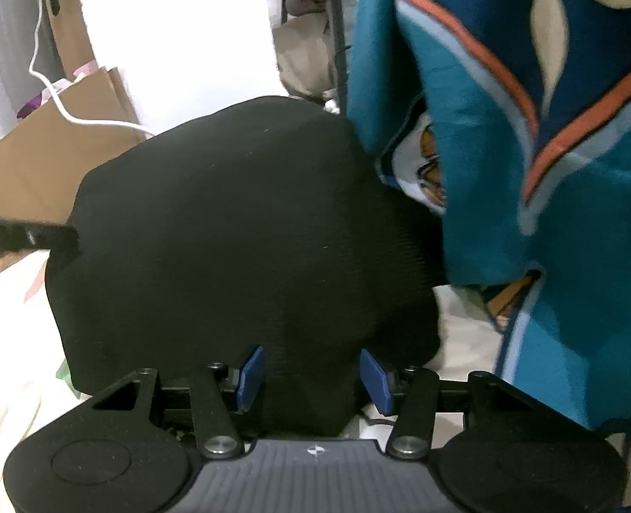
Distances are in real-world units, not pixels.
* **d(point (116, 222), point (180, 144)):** 4.3 inches
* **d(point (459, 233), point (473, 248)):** 0.5 inches
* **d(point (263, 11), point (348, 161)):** 10.5 inches
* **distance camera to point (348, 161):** 9.5 inches
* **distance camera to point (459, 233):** 7.2 inches
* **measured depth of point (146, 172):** 9.2 inches
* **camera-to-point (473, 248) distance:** 7.1 inches
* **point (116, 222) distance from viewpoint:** 7.8 inches
